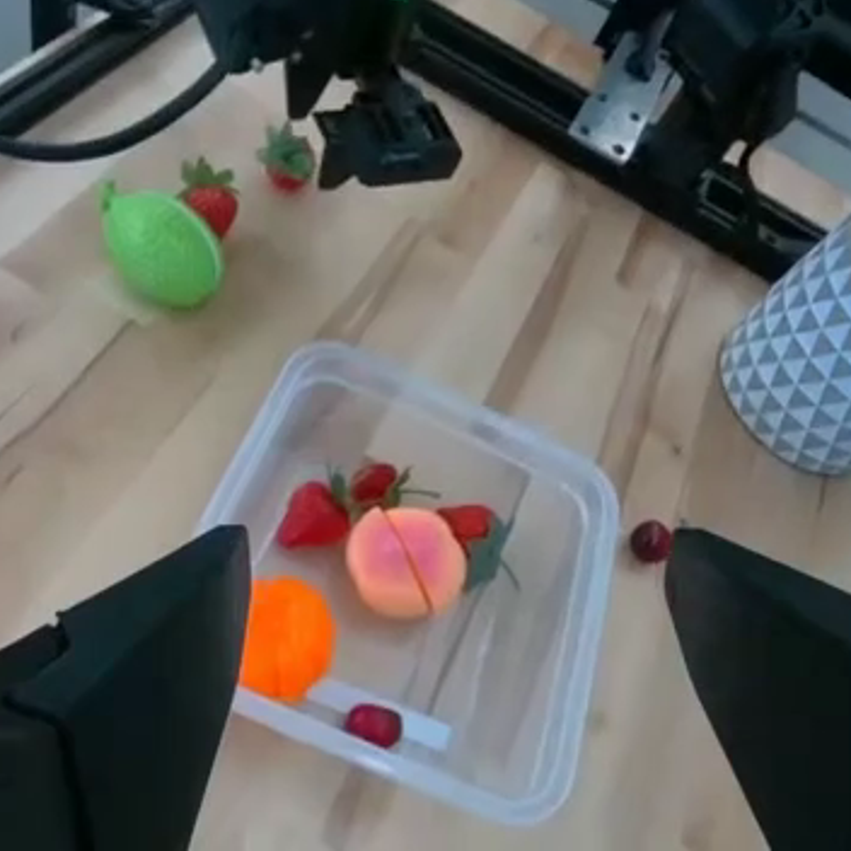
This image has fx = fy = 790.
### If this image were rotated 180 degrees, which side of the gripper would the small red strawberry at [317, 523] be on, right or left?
Right.

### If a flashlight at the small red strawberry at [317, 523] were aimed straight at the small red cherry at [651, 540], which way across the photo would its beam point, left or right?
Right.

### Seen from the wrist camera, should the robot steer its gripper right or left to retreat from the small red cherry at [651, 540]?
Left.

